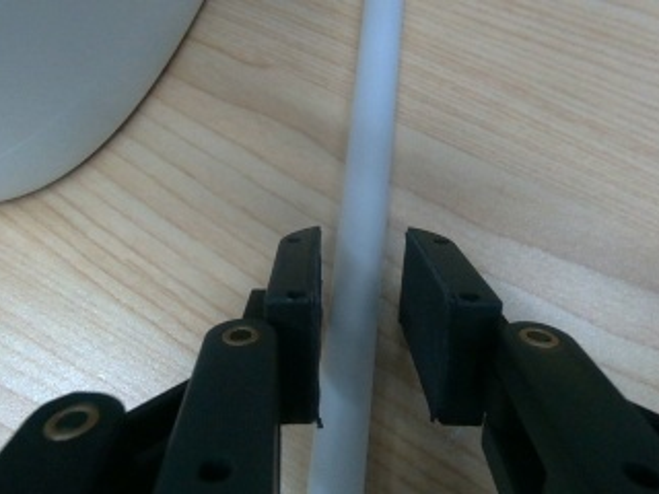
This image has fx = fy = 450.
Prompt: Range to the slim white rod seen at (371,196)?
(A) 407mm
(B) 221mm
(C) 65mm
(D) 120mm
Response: (D)

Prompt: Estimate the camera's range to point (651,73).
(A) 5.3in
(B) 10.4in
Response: (A)

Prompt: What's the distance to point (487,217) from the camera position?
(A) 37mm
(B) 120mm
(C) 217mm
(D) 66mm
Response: (B)

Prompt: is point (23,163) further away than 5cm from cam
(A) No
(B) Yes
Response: (B)

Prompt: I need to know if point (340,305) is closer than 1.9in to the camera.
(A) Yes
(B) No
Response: (B)

